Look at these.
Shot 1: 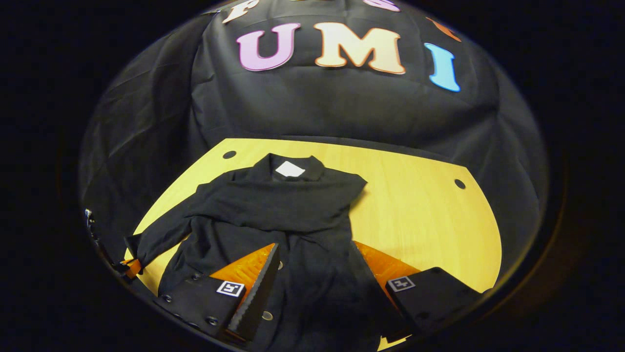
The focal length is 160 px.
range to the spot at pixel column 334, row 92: 511mm
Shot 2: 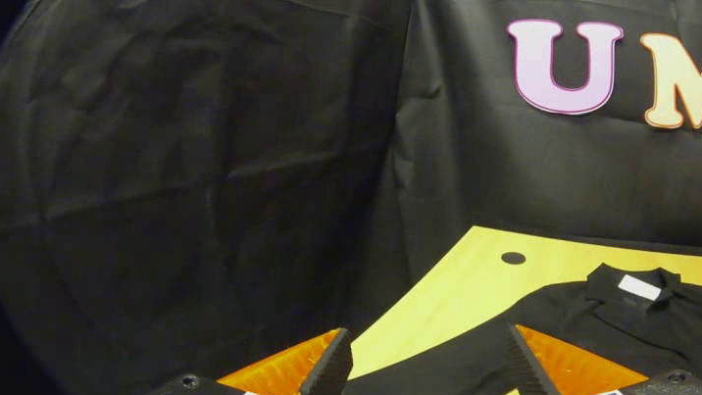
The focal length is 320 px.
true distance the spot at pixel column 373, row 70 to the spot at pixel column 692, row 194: 939mm
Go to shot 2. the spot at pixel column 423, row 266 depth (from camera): 1056mm
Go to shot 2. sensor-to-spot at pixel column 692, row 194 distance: 411mm
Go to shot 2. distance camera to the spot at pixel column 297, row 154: 608mm
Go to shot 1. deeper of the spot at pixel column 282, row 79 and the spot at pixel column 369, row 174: The spot at pixel column 282, row 79
